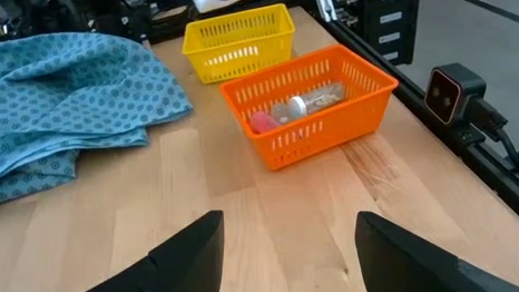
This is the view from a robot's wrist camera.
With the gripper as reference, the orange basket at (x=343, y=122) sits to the right.
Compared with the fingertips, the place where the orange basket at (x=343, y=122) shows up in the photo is higher.
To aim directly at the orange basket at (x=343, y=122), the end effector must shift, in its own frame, down.
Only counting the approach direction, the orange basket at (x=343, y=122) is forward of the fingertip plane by 25.5 centimetres.
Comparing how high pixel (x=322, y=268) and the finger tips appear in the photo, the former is lower.
